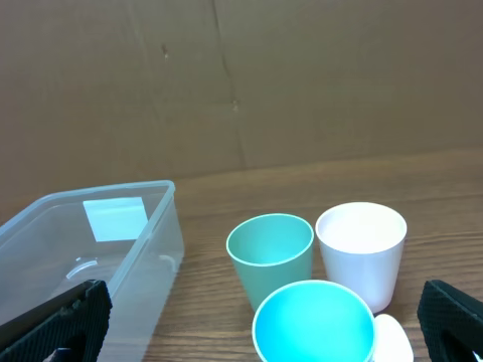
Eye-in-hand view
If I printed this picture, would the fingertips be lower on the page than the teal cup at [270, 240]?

Yes.

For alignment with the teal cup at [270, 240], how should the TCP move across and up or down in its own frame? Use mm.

To line the gripper up with the teal cup at [270, 240] in its own frame, it should move 9 millimeters to the right and 123 millimeters down.

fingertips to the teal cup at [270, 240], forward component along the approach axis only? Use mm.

204 millimeters from the fingertips.

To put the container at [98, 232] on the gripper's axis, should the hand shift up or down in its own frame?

In the gripper frame, pointing straight at the container at [98, 232] requires the gripper to move down.

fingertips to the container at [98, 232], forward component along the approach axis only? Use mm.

288 millimeters from the fingertips.

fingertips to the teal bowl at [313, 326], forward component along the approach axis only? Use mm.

104 millimeters from the fingertips.

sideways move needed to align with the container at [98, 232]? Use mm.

I'd say 216 millimeters to the left.

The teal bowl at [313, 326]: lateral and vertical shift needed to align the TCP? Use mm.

Approximately 39 millimeters to the right and 129 millimeters down.

